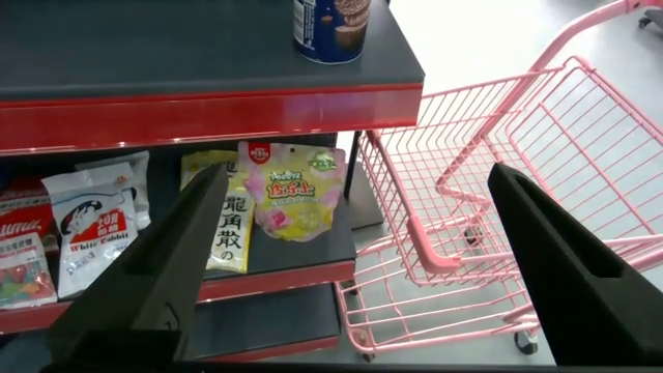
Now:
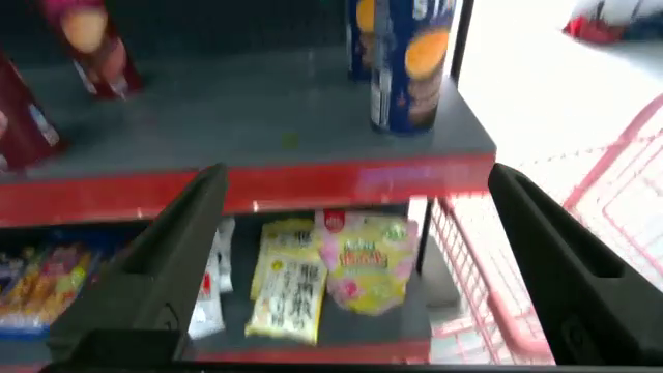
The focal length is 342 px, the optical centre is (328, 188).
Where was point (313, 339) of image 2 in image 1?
[242, 267]
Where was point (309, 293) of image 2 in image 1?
[236, 224]
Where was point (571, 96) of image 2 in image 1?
[492, 24]
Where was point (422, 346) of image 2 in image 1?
[348, 267]
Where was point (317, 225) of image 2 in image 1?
[241, 156]
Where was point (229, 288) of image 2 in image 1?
[148, 224]
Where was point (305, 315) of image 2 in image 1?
[233, 245]
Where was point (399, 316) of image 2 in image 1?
[326, 241]
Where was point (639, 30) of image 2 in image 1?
out of view
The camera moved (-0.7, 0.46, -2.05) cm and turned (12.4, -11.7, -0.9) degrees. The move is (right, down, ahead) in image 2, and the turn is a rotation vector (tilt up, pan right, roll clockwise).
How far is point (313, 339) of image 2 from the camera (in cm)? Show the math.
Match in image 1: (242, 267)
Lens distortion: small
Corrected for the turn = (242, 267) rotated by (-12.4, 11.7, 0.9) degrees = (308, 346)
Shift in y = 346 - 339 = 7 px, too small to triangulate
Estimated depth ≈ 59.7 cm
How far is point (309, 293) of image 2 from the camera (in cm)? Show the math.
Match in image 1: (236, 224)
Lens distortion: small
Corrected for the turn = (236, 224) rotated by (-12.4, 11.7, 0.9) degrees = (305, 299)
Shift in y = 299 - 293 = 6 px, too small to triangulate
Estimated depth ≈ 64.7 cm
